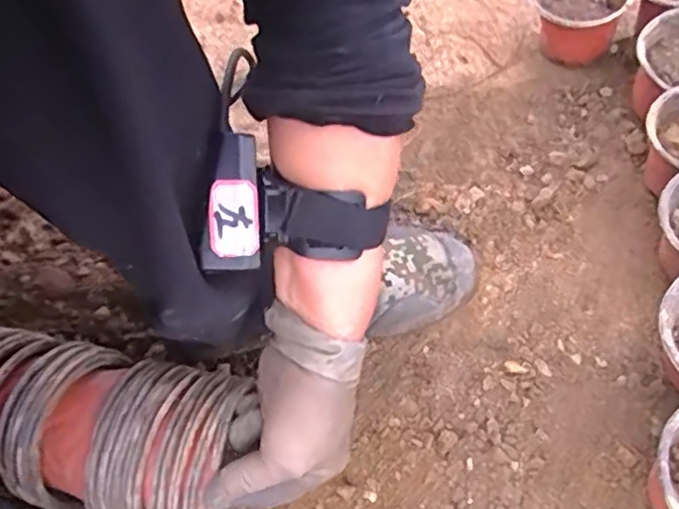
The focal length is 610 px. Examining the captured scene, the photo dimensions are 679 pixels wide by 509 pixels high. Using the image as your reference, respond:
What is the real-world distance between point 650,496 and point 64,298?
452mm

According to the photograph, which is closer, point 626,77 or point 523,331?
point 523,331

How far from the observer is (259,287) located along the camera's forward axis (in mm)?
360

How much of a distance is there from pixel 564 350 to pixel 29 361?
1.173 ft

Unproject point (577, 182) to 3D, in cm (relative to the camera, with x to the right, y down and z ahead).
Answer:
(21.1, -6.4, 51.9)

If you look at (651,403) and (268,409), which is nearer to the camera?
(268,409)

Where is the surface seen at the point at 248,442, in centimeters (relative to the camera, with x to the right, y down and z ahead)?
(-5.0, 10.6, 34.4)

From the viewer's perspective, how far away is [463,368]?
43.6 cm

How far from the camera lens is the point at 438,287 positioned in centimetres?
43.4

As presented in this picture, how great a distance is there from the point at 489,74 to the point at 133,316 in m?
0.409

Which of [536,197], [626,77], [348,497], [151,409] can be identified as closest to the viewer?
[151,409]

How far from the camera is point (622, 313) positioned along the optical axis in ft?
1.478

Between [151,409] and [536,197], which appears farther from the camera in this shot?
[536,197]

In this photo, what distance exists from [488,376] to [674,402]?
0.439ft

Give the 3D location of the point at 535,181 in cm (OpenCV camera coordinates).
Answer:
(17.8, -6.6, 53.6)

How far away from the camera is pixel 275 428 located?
0.314 metres

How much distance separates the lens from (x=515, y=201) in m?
0.520

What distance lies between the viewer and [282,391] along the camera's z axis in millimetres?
319

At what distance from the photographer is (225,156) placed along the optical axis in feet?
1.010

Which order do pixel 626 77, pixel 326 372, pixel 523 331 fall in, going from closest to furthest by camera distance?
pixel 326 372 → pixel 523 331 → pixel 626 77

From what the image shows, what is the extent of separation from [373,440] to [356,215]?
0.194 metres

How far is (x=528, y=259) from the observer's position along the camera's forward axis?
19.18 inches

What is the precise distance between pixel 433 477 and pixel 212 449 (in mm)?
149
